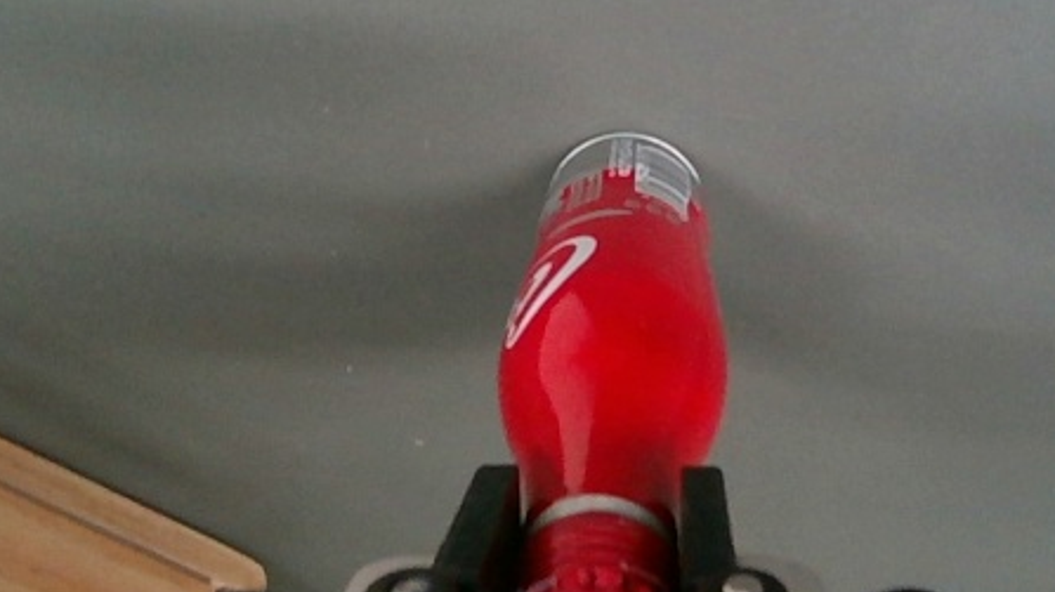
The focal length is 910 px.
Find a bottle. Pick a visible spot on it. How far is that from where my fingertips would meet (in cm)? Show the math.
Where the fingertips would meet: pixel (586, 518), depth ≈ 15.5 cm
Bottle: pixel (614, 347), depth ≈ 18.0 cm
Forward = object depth - fingertip depth = 18.0 - 15.5 = 2.5 cm
Right of the fingertips ≈ 0.4 cm
Down from the fingertips ≈ -2.5 cm
Straight-line distance = √(forward² + right² + down²) = √(2.5² + 0.4² + (-2.5)²) = 3.6 cm
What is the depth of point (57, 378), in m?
0.319
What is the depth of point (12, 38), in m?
0.276
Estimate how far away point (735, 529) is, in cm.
34.9
